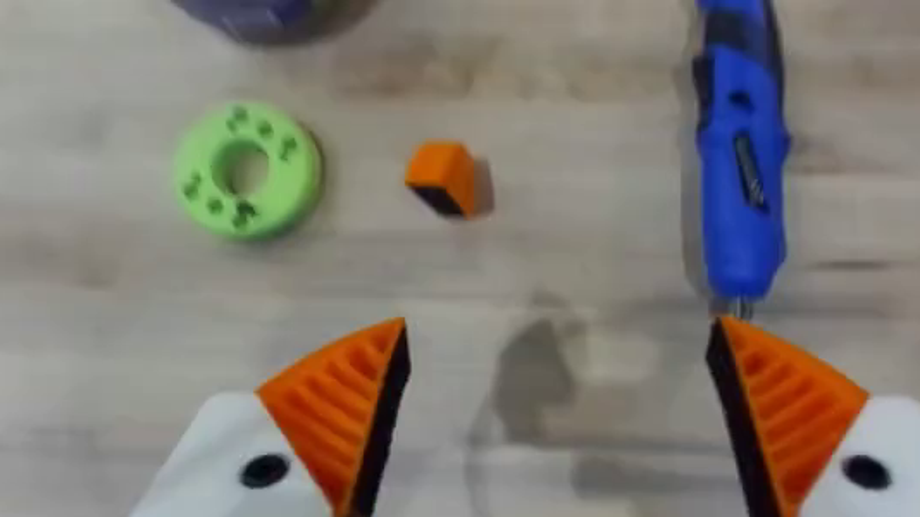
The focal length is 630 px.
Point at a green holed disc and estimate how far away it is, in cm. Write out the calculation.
Position in the image: (245, 128)
Endpoints: (198, 222), (298, 122)
Span in pixels = √((298 − 198)² + (222 − 122)²) = 141 px
True span ≈ 8.7 cm
Distance from the camera = focal length × true span ÷ span in pixels = 630 × 8.7 ÷ 141 = 38.9 cm
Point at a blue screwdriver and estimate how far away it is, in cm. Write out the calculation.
Position in the image: (743, 140)
Endpoints: (701, 160), (787, 156)
Span in pixels = √((787 − 701)² + (160 − 156)²) = 86 px
True span ≈ 5.1 cm
Distance from the camera = focal length × true span ÷ span in pixels = 630 × 5.1 ÷ 86 = 37.4 cm
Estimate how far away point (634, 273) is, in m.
0.40
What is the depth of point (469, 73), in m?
0.41
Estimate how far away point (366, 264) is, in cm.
40.5
